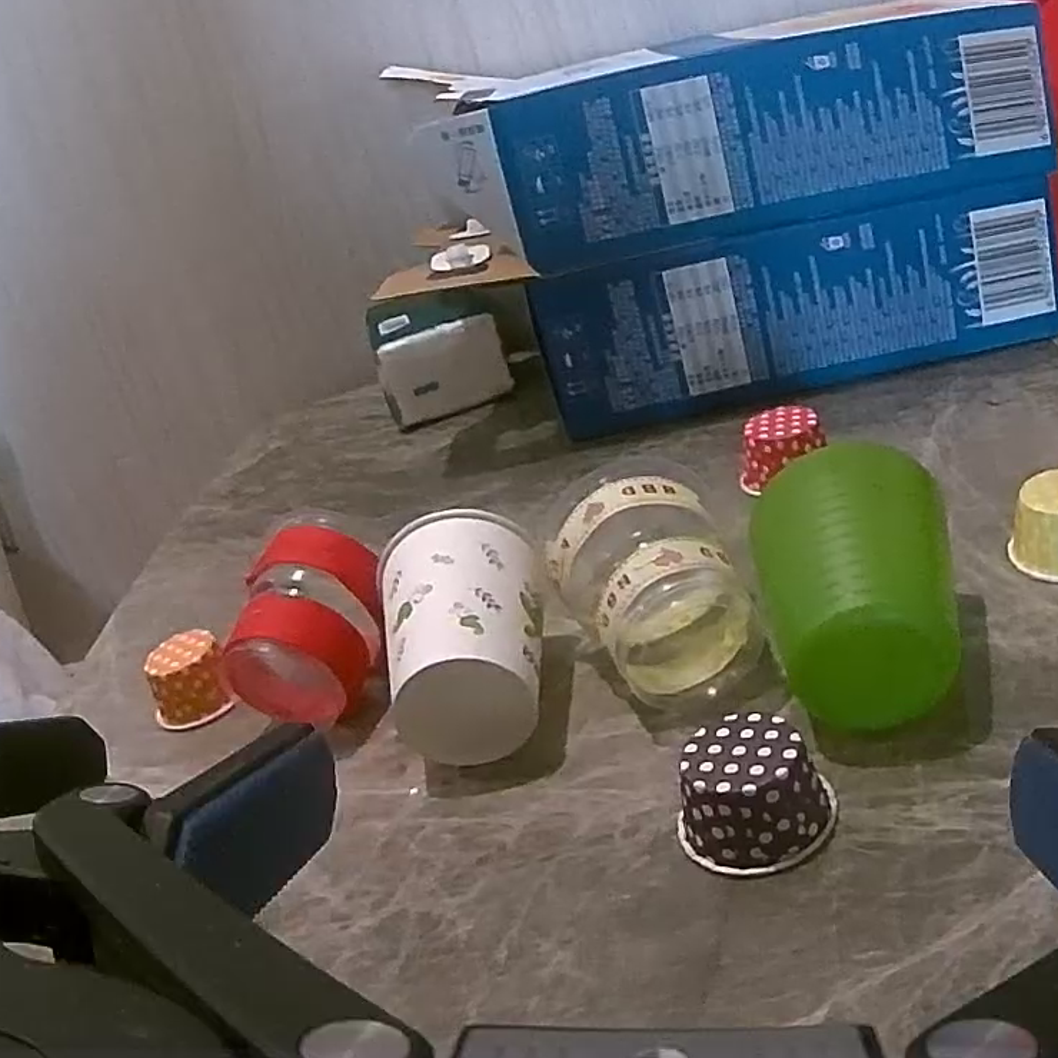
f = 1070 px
The green cup lands on which side, left or right, if the image is flipped top-to-bottom? Answer in JSON. Answer: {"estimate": "right"}
From which side should air be blown at the polka-dot liner to move it away from the photo's middle, right or left? Answer in JSON. Answer: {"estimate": "left"}
Plotting raw top-origin pixel (x, y) centers on a standard y-up chart, which point sits nearer the chart's bottom, the green cup or the polka-dot liner? Answer in JSON. Answer: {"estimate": "the green cup"}
